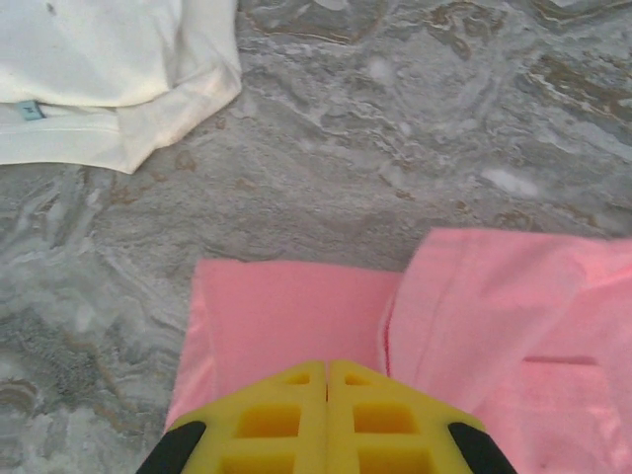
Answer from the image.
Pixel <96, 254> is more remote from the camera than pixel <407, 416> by 16.4 cm.
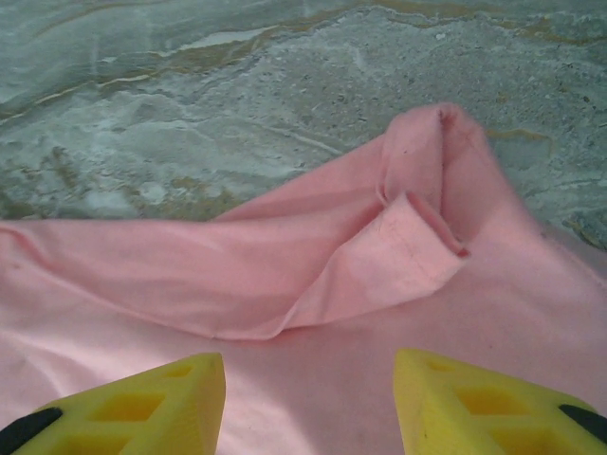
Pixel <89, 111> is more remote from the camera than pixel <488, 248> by 6.4 cm.
